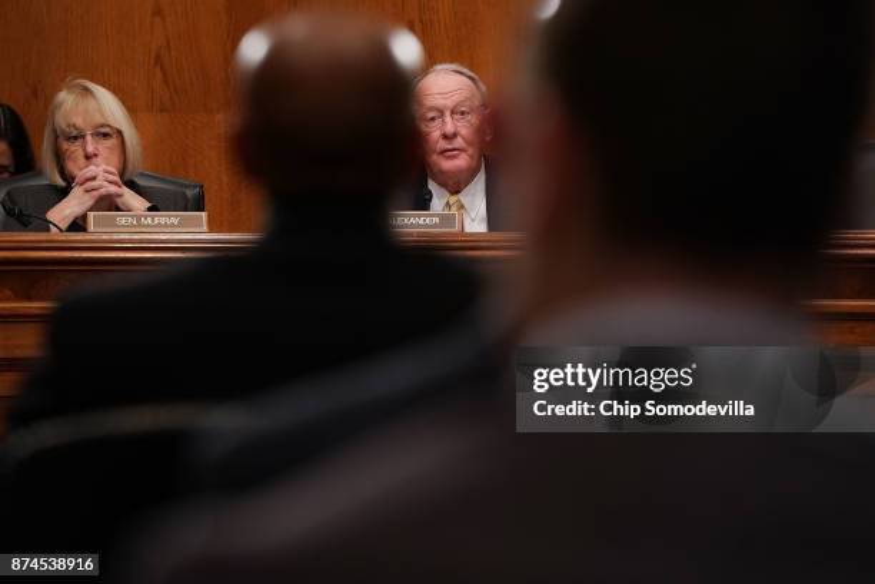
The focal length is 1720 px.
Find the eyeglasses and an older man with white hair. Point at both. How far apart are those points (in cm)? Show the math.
Eyeglasses: pixel (441, 118), depth ≈ 389.7 cm
Older man with white hair: pixel (455, 145), depth ≈ 375.0 cm
Difference in the image plane ≈ 8.0 cm
Depth difference = 389.7 − 375.0 = 14.7 cm
Distance = √(difference in the image plane² + depth difference²) = √(8.0² + 14.7²) = 16.7 cm
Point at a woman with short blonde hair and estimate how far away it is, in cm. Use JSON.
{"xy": [97, 108], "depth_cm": 446.1}
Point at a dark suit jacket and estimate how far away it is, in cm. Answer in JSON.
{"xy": [242, 319], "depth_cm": 228.6}
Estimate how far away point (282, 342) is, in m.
2.27
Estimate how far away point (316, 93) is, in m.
2.24
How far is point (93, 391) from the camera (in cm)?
231.0
